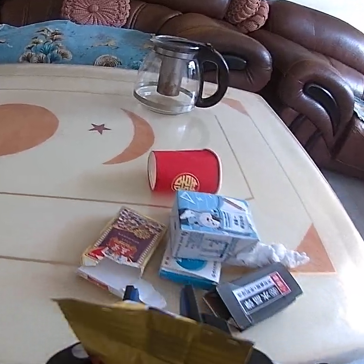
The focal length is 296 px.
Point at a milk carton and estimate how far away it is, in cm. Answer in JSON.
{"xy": [211, 227], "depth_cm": 27.7}
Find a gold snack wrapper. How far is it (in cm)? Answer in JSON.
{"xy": [160, 356], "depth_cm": 6.2}
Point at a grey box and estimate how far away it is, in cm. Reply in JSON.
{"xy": [259, 294], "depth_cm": 28.1}
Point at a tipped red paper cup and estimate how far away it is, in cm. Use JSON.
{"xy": [184, 172], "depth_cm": 36.7}
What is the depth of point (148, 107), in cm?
58.5
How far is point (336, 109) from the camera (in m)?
1.236
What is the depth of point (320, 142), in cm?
138.3
